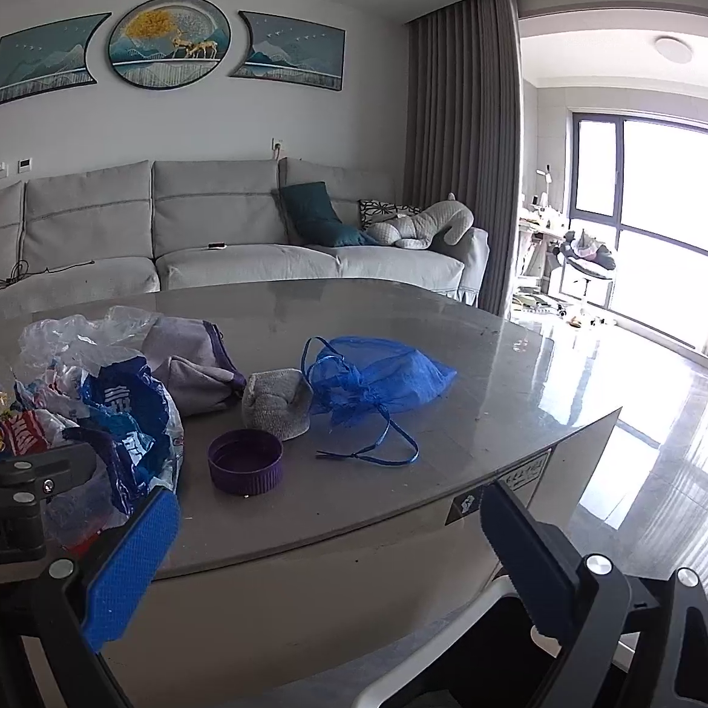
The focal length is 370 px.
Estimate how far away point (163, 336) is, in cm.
38.2
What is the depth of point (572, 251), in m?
2.67
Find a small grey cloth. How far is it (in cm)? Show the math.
Pixel: (278, 397)
Edge pixels: (242, 399), (309, 407)
Size in the image = sqrt((309 - 242)^2 + (407 - 399)^2) = 67 px
Physical size: about 4.8 cm
Depth = focal length * physical size / size in the image = 370 * 4.8 / 67 = 26.5 cm
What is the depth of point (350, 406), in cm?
26.0
